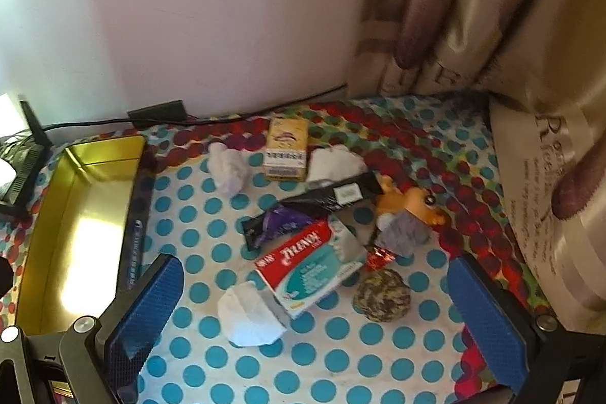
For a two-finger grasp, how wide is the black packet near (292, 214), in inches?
1.3 in

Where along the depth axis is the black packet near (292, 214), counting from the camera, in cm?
33.4 cm

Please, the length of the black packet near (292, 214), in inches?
6.3 in

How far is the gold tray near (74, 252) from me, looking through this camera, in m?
0.306 m

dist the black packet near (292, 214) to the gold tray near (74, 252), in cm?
29.5 cm

